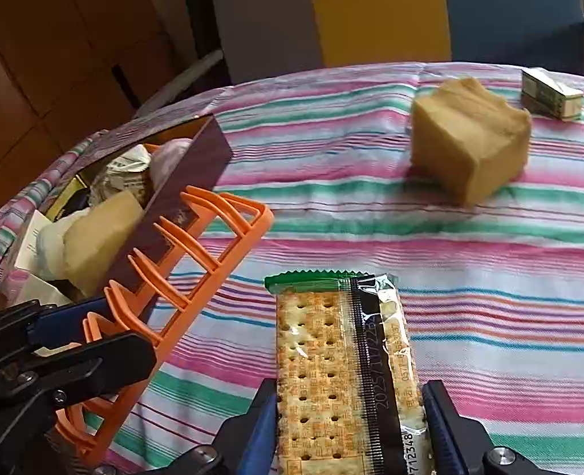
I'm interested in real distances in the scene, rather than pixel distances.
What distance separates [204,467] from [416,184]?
9.15 inches

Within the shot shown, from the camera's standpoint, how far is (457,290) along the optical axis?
17.3 centimetres

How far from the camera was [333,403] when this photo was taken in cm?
9.6

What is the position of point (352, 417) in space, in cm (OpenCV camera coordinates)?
(1.7, 5.2, 9.2)

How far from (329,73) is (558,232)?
1.282 ft

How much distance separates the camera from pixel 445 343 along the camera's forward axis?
0.507 ft

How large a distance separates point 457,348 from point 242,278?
0.14m

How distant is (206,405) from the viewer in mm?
176

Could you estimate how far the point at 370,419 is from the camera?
0.297 ft

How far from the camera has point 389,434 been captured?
3.39 inches

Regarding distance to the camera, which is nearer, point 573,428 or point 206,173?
point 573,428

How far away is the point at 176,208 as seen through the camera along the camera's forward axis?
0.28 meters

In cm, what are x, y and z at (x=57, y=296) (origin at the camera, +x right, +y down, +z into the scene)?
(-17.3, 3.3, 21.2)

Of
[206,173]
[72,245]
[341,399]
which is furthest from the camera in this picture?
[206,173]

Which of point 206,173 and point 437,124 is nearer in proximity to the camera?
point 437,124

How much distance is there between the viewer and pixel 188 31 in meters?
1.39

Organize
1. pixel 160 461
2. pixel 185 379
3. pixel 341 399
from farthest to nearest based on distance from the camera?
pixel 185 379 → pixel 160 461 → pixel 341 399

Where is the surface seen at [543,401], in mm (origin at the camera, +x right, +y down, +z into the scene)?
(111, 70, 114)

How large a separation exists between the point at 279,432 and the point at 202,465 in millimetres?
33

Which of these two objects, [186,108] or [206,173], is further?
[186,108]

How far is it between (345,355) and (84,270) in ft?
0.67

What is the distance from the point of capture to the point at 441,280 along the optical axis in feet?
0.60

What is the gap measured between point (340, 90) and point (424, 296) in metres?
0.32
